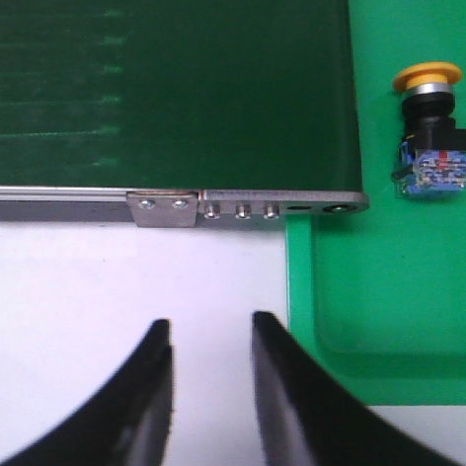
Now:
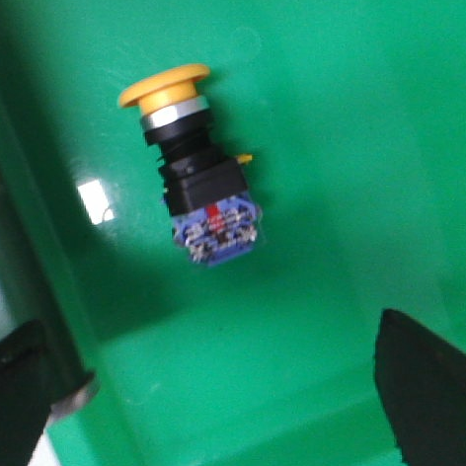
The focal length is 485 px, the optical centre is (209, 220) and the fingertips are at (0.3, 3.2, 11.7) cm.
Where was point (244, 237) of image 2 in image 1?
[457, 182]
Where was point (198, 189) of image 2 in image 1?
[439, 138]
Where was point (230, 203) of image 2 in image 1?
[456, 155]
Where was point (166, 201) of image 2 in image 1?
[409, 141]
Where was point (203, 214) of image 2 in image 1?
[437, 154]
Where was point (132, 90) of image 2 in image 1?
[410, 68]
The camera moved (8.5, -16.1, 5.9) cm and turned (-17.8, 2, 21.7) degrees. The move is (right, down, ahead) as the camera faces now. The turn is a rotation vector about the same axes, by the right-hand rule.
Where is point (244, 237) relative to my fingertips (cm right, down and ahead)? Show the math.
Match in image 1: (457, 182)
Lens distortion: small
Without the rotation = (457, 182) rotated by (17.8, -2, -21.7) degrees = (397, -71)
Parallax in y = -71 − 237 = -308 px
Pixels from centre = -71 − 220 = -291 px
Depth = (focal length × move down − pixels from centre × move ahead) ÷ parallax = (485 × (-16.1) − (-291) × 5.9) ÷ (-308) = (-7808.5 − (-1716.9)) ÷ (-308) = -6091.6 ÷ (-308) = 19.8 cm
Right of the camera = (x − centre x) × depth ÷ focal length = (244 − 209) × 19.8 ÷ 485 = 1.4 cm
Down from the camera = (y − centre y) × depth ÷ focal length = (237 − 220) × 19.8 ÷ 485 = 0.7 cm
Offset = (right, down, depth) − fingertips = (1.4, 0.7, 19.8) − (0.3, 3.2, 11.7) = (1.1, -2.5, 8.1) cm
Would the fingertips close on that exact spot? no
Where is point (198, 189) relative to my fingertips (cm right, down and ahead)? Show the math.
Match in image 1: (439, 138)
Lens distortion: small
Without the rotation = (439, 138) rotated by (17.8, -2, -21.7) degrees = (367, -116)
Parallax in y = -116 − 189 = -305 px
Pixels from centre = -116 − 220 = -336 px
Depth = (focal length × move down − pixels from centre × move ahead) ÷ parallax = (485 × (-16.1) − (-336) × 5.9) ÷ (-305) = (-7808.5 − (-1982.4)) ÷ (-305) = -5826.1 ÷ (-305) = 19.1 cm
Right of the camera = (x − centre x) × depth ÷ focal length = (198 − 209) × 19.1 ÷ 485 = -0.4 cm
Down from the camera = (y − centre y) × depth ÷ focal length = (189 − 220) × 19.1 ÷ 485 = -1.2 cm
Offset = (right, down, depth) − fingertips = (-0.4, -1.2, 19.1) − (0.3, 3.2, 11.7) = (-0.7, -4.4, 7.4) cm
Would the fingertips close on that exact spot? no
